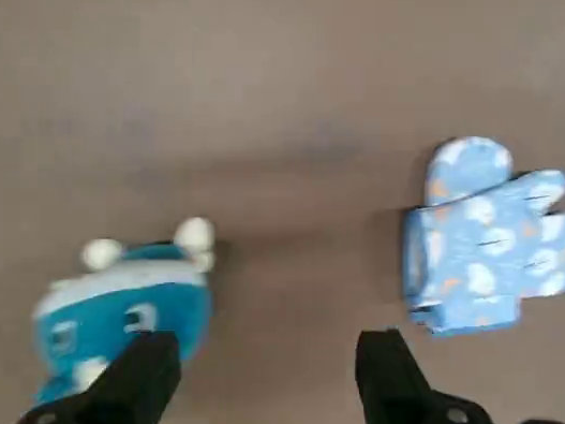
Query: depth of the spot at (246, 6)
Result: Close to 17.3 inches.
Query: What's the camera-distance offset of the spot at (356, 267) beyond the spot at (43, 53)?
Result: That's about 4.0 inches.
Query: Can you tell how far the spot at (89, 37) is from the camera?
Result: It's roughly 16.8 inches from the lens.
